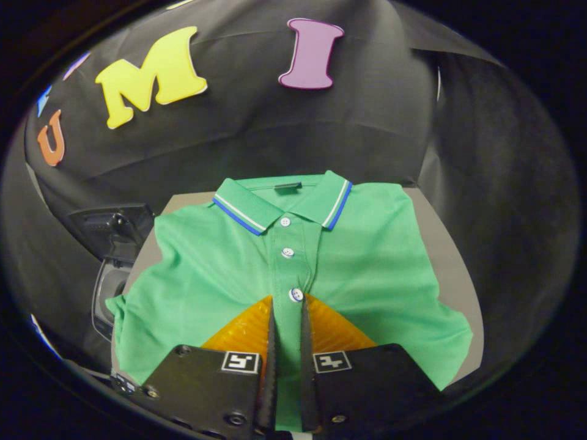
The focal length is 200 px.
Distance, the surface at [458, 268] to the grey table located at [448, 256]?
(A) 0.02 m (B) 0.01 m
A
Distance, the surface at [430, 127] to the surface at [224, 280]?
(A) 0.15 m (B) 0.62 m (C) 0.07 m (D) 0.31 m
B
Distance, the surface at [384, 302] to the surface at [441, 143]?
(A) 0.28 m (B) 0.55 m (C) 1.08 m
B
Distance, the surface at [175, 95] to the surface at [210, 141]?
(A) 0.09 m (B) 0.21 m (C) 0.14 m
B
Depth reading at the grey table located at [448, 256]?
(A) 0.57 m (B) 0.11 m (C) 0.33 m (D) 0.19 m
D
For this photo, is the surface at [430, 127] or the surface at [175, 95] closer to the camera?
(A) the surface at [175, 95] (B) the surface at [430, 127]
A
am i right that the surface at [441, 143] is further from camera than the surface at [384, 302]
(A) No (B) Yes
B
